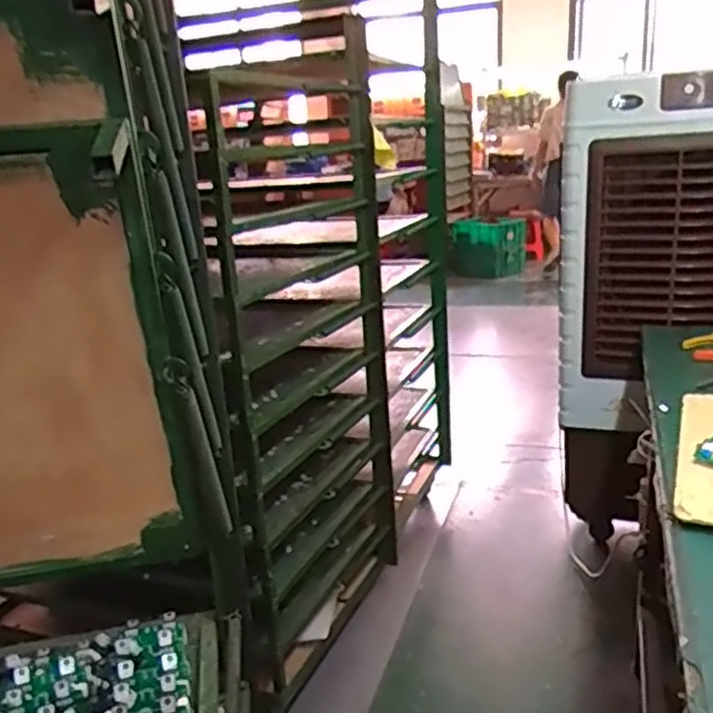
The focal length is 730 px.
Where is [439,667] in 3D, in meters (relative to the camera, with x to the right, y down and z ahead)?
(0.204, 0.762, 1.739)

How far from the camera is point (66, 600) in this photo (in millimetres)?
1737

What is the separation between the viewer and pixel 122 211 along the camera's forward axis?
72.4 centimetres

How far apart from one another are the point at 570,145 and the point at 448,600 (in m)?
1.235

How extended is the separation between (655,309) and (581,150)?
1.451ft

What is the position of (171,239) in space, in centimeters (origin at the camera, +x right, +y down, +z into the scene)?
(-20.1, -12.5, 80.0)

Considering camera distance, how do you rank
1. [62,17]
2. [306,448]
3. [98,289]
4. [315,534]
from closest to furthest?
[62,17] < [98,289] < [306,448] < [315,534]

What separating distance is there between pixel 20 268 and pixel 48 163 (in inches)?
4.64

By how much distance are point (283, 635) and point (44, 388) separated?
0.948 meters

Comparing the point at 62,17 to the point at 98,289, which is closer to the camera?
the point at 62,17

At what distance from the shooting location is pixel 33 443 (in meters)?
0.817

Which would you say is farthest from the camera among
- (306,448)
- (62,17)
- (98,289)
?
(306,448)

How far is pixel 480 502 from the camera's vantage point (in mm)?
2471

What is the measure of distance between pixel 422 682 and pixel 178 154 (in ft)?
4.501

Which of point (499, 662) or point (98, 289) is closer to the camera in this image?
point (98, 289)

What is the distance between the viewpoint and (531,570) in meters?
2.125

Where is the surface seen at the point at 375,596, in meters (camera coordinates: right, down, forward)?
(0.051, 0.663, 1.976)

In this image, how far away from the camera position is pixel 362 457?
1783 mm

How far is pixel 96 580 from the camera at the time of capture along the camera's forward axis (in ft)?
5.530

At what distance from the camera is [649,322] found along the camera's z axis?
1874 mm

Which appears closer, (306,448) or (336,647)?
(306,448)

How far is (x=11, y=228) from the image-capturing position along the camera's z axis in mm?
726

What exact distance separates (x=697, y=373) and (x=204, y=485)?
1.016 m
